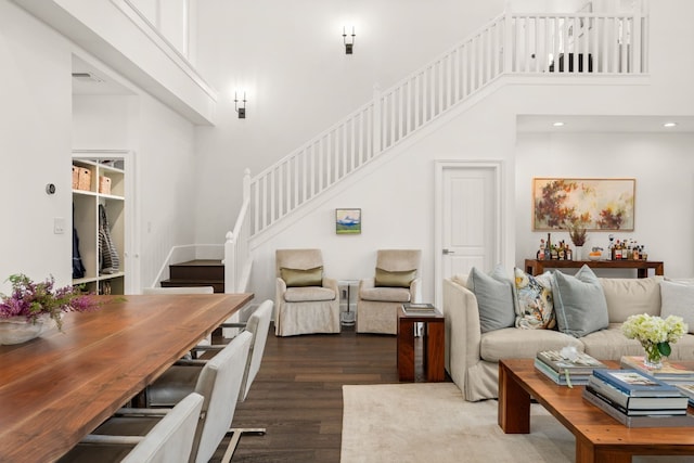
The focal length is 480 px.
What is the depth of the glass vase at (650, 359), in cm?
254.5
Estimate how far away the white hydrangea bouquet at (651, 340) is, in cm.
247.9
